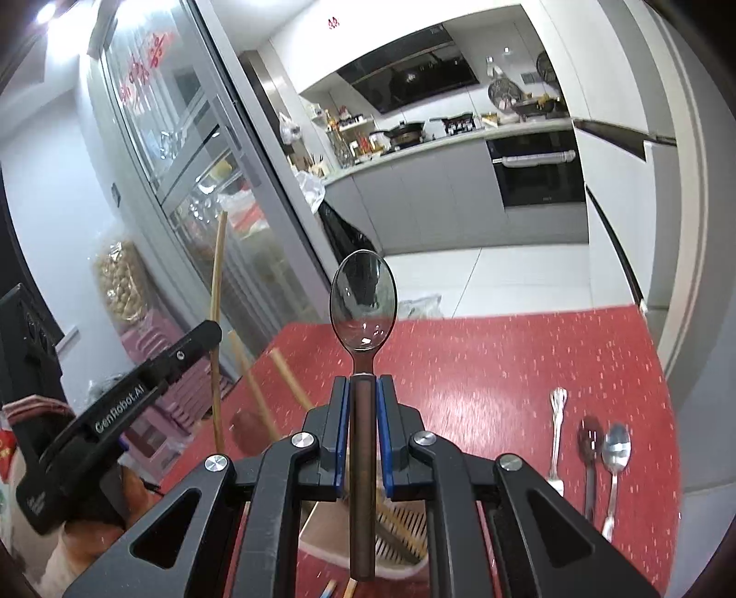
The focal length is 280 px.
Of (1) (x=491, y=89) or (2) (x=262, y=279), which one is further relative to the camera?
(1) (x=491, y=89)

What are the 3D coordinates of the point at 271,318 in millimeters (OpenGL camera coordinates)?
(-274, -14, -840)

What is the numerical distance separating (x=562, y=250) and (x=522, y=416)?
5.318 ft

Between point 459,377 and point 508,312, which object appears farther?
point 508,312

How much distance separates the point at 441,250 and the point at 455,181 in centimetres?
54.9

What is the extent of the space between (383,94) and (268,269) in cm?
196.0

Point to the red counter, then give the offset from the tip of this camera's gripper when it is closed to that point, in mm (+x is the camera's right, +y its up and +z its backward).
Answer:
(483,359), offset (171, -27, -237)

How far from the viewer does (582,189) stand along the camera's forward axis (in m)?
1.130

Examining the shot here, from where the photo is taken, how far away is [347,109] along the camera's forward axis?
78.77 inches

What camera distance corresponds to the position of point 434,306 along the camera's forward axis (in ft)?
3.716

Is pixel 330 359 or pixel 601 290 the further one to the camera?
pixel 601 290

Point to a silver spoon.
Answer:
(615, 456)

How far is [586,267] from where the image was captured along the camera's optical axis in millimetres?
1172

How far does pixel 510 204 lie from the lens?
4.826ft

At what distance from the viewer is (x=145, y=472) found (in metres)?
1.050

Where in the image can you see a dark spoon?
(590,456)

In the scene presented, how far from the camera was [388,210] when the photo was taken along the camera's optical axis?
2.008 metres

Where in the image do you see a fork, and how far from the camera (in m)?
(558, 433), 0.224 m

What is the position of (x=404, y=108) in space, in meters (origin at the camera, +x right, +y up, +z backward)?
(0.347, 1.634, -1.793)

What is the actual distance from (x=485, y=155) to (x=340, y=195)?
118.4 cm

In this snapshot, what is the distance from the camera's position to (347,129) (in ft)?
6.618

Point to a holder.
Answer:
[400,529]
